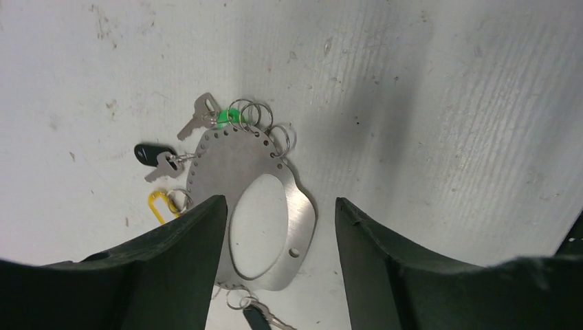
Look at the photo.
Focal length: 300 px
right or left: which way should the black-tagged key located at (146, 150) be moved, in this photo, to come into line with the gripper? Format: JSON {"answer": "right"}
The black-tagged key located at (146, 150) needs to end up where the bare silver key located at (164, 170) is; how far left/right, up/down and forward/back should it go by the camera's axes? [centimeters] Use signs: + is right and down and forward. Format: JSON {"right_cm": 1.6, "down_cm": 1.7, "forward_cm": 0.2}
